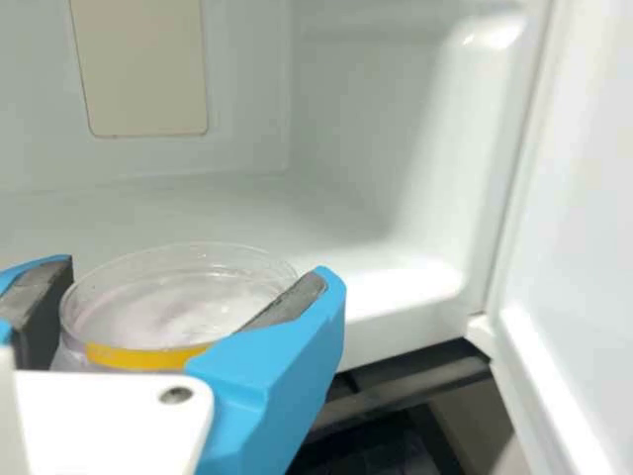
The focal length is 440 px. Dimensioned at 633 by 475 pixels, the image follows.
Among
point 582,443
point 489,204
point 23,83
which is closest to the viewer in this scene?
point 582,443

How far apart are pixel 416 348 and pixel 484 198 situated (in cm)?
9.3

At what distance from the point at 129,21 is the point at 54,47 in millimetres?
63

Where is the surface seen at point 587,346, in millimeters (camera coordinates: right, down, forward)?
(111, 45, 184)

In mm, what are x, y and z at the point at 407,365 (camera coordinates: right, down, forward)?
(52, 73, 255)

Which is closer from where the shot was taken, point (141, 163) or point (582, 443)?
point (582, 443)

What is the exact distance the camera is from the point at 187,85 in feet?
1.330

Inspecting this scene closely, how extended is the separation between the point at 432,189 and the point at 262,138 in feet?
0.748

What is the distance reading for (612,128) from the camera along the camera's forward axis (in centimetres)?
17.5

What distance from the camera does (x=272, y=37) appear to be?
1.359ft

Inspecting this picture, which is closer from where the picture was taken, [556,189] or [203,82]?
[556,189]

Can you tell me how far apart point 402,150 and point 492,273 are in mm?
99

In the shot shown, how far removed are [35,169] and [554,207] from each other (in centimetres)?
40.4

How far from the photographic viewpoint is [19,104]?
0.369 metres

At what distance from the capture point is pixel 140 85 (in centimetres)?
39.5

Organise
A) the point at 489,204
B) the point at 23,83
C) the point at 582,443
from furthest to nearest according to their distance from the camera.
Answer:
the point at 23,83 → the point at 489,204 → the point at 582,443

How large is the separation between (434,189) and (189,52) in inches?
10.20

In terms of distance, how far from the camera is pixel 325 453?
9.48 inches

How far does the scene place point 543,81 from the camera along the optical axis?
8.21 inches

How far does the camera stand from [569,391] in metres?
0.190

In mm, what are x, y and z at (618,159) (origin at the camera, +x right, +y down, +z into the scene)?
(117, -30, 173)

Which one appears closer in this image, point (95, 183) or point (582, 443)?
point (582, 443)

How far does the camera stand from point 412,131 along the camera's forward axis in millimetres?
284
